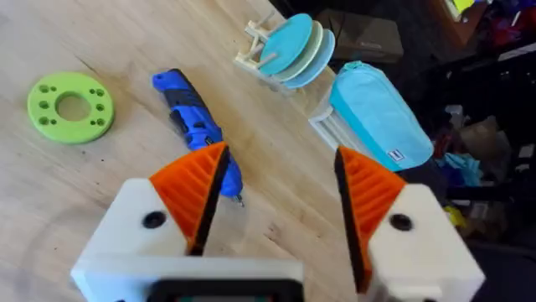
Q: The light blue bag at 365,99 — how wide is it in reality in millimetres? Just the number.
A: 98
